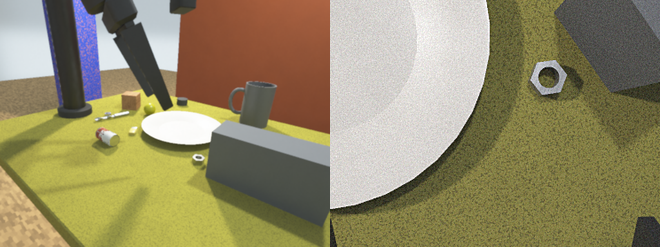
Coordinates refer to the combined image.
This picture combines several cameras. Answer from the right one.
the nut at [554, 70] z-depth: 240 millimetres.
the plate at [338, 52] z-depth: 231 millimetres.
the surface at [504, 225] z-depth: 244 millimetres.
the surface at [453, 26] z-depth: 229 millimetres.
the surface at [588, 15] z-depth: 210 millimetres.
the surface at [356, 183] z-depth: 221 millimetres.
